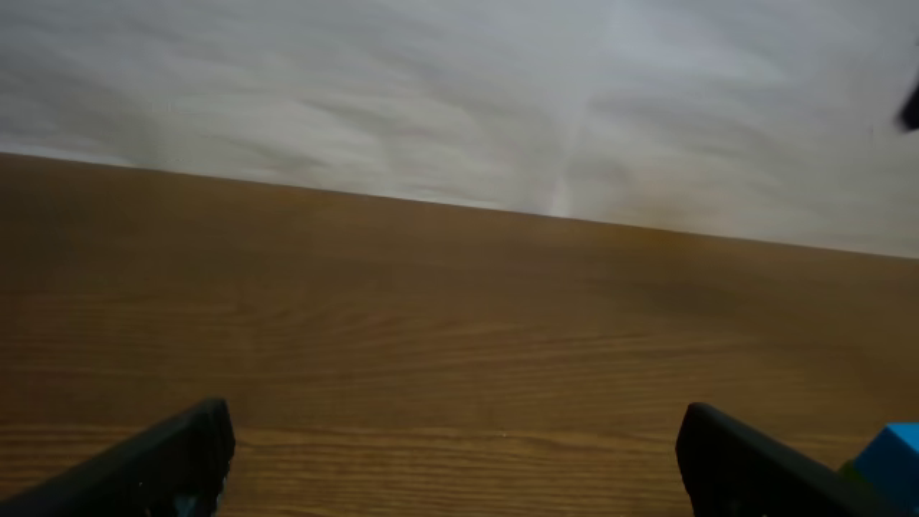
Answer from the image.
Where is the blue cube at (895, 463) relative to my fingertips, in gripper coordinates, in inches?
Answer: You'd move 8.0in right, 4.3in down and 3.7in forward.
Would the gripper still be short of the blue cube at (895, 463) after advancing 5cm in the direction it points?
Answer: Yes
